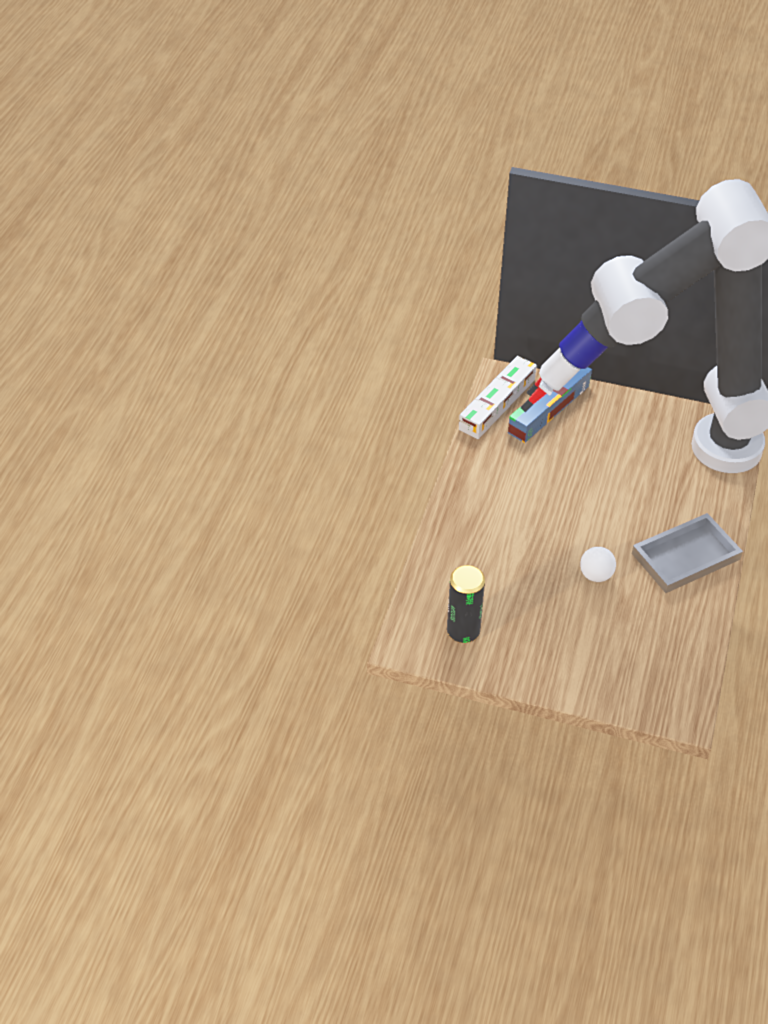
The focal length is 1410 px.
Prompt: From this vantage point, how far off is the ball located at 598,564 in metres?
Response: 2.25 m

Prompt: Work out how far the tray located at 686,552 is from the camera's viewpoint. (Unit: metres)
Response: 2.33 m

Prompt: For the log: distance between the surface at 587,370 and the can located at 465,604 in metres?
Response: 0.64 m

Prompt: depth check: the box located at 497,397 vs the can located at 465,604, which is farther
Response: the box

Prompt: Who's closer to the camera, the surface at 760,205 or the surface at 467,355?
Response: the surface at 760,205

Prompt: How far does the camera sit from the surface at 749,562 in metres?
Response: 3.38 m

